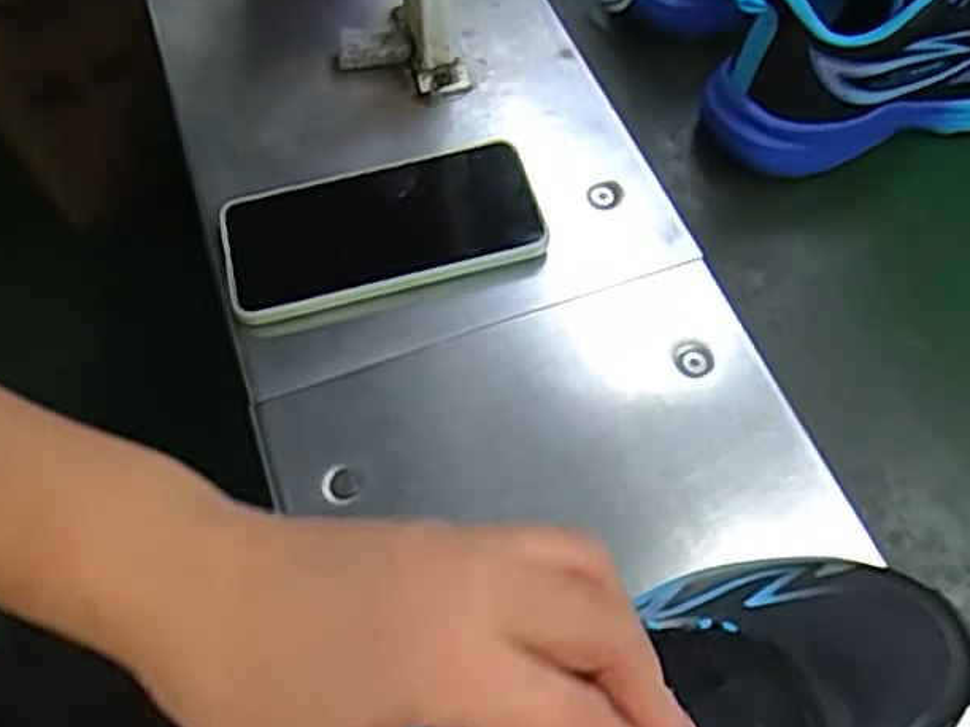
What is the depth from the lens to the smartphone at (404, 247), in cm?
50.0
